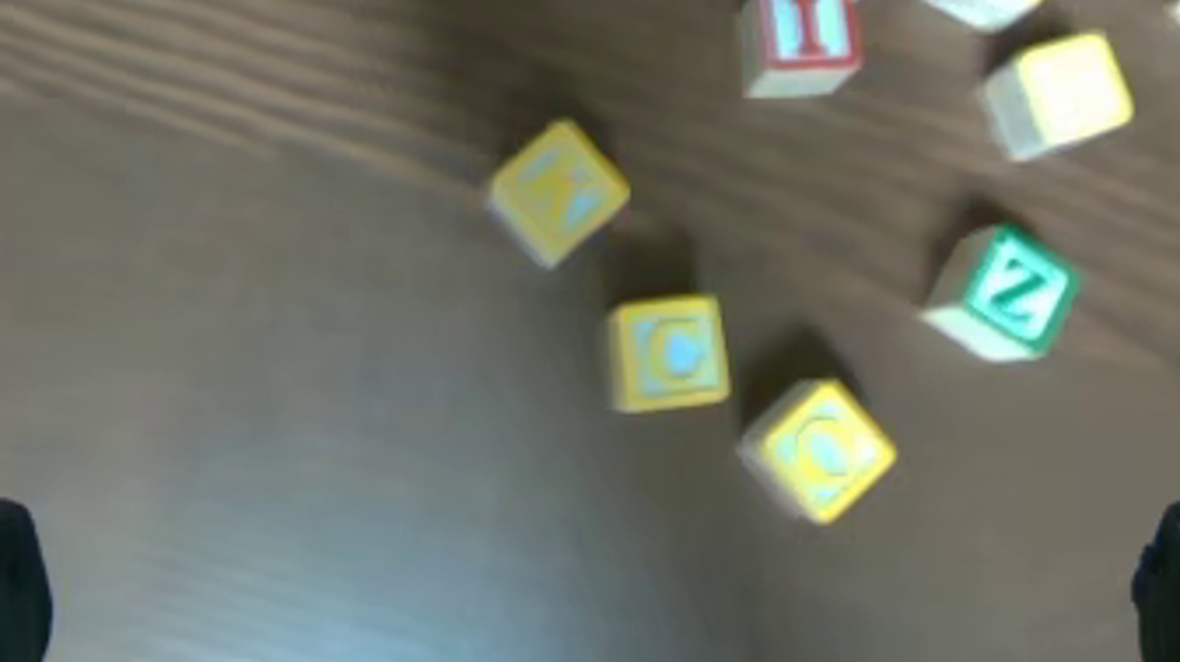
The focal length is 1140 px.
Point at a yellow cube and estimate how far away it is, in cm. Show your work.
Position in the image: (554, 190)
Edges: (513, 229), (599, 157)
Size in the image = sqrt((599 - 513)**2 + (229 - 157)**2) = 112 px
True size ~ 3.3 cm
Depth = focal length * true size / size in the image = 1140 * 3.3 / 112 = 33.6 cm
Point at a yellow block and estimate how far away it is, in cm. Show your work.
Position in the image: (670, 355)
Edges: (611, 360), (722, 347)
Size in the image = sqrt((722 - 611)**2 + (360 - 347)**2) = 112 px
True size ~ 3.2 cm
Depth = focal length * true size / size in the image = 1140 * 3.2 / 112 = 32.6 cm
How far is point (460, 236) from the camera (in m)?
0.36
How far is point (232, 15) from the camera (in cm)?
36.6
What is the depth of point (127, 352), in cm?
34.1
